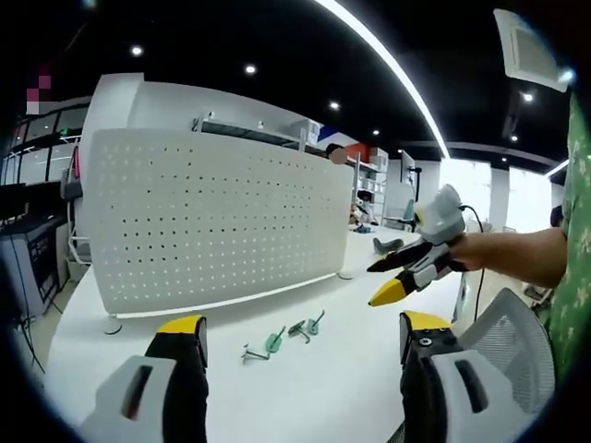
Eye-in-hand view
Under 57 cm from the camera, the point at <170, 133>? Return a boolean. True
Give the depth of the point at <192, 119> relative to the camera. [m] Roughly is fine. ~2.13 m.
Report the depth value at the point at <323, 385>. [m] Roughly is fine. ~0.22 m.
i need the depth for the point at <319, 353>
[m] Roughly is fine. ~0.29 m.
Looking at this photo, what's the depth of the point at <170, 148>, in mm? ~277 mm.
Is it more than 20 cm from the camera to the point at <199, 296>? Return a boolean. True
